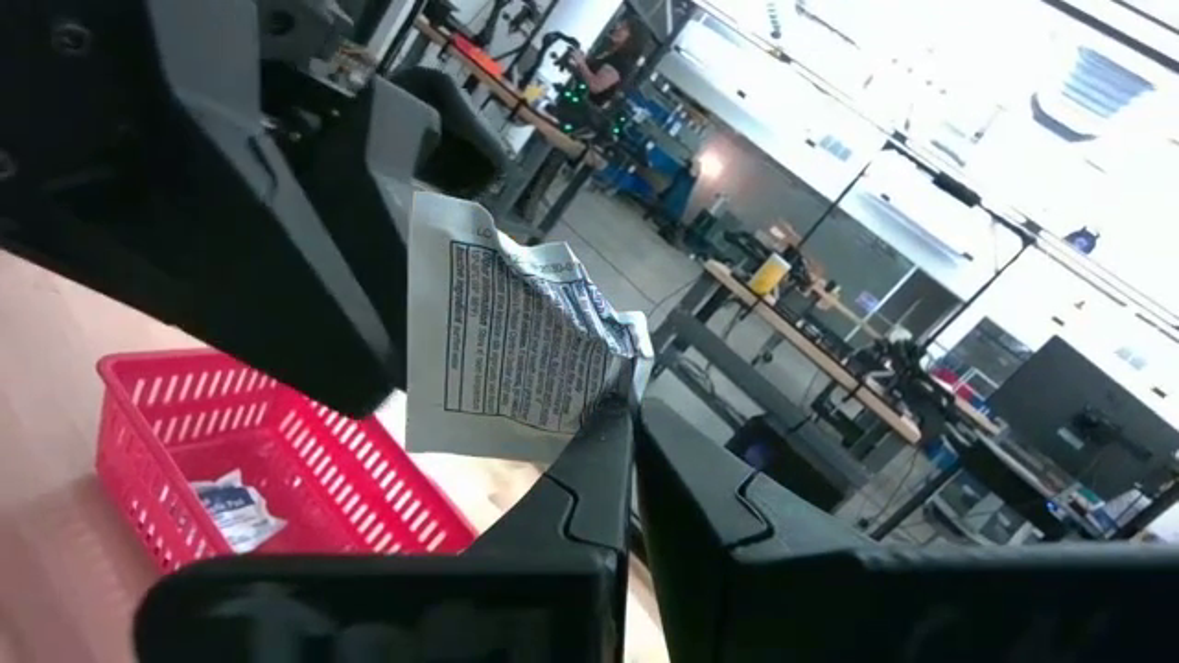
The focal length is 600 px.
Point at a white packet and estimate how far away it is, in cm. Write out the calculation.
Pixel: (525, 347)
Endpoints: (409, 320), (649, 343)
Apparent size = √((649 - 409)² + (343 - 320)²) = 241 px
True size ≈ 4.3 cm
Distance from the camera = focal length · true size / apparent size = 600 · 4.3 / 241 = 10.7 cm
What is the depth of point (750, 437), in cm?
260.7
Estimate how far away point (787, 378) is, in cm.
375.4
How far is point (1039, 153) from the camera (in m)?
3.476
